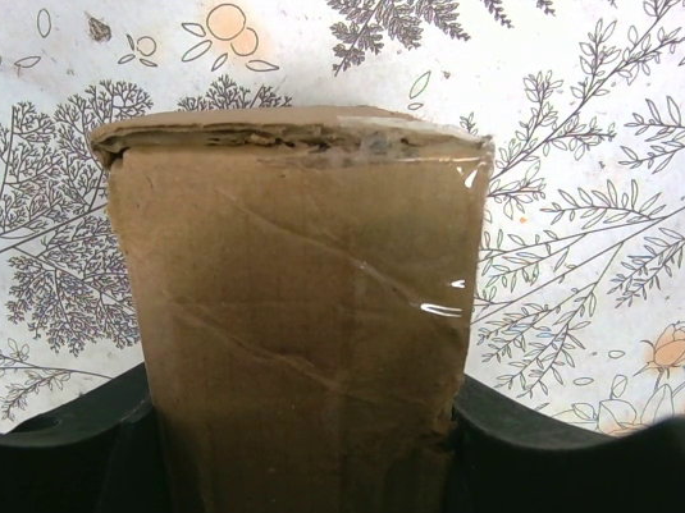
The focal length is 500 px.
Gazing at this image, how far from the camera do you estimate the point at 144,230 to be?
0.069 meters

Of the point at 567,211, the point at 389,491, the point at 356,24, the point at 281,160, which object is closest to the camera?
the point at 281,160

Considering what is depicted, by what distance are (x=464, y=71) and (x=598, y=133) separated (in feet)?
0.160

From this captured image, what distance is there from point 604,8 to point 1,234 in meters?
0.200

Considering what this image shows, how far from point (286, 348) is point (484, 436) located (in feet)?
0.100

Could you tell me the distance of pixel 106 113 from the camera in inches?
5.86

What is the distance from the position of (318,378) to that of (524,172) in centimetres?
11.8

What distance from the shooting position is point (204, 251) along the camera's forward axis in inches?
2.72

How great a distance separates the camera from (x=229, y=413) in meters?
0.079

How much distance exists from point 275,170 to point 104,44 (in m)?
0.111

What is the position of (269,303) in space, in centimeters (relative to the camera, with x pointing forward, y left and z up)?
(7.3, 1.1, -0.7)

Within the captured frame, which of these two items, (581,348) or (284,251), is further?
(581,348)

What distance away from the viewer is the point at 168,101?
0.150 m

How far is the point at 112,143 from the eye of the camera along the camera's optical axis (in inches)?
2.62

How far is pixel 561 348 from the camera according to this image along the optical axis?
189mm

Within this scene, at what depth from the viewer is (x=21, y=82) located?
0.471 feet

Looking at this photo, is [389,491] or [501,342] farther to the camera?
[501,342]

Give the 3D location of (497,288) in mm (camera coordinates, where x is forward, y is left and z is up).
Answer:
(179, -54, -11)

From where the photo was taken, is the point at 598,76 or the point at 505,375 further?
the point at 505,375

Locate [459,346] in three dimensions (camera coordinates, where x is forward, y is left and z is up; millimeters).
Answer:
(80, -18, -14)

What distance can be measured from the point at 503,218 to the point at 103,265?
0.443 feet

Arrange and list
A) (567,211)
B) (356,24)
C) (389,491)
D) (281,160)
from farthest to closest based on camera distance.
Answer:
1. (567,211)
2. (356,24)
3. (389,491)
4. (281,160)

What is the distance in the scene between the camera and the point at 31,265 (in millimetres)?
161
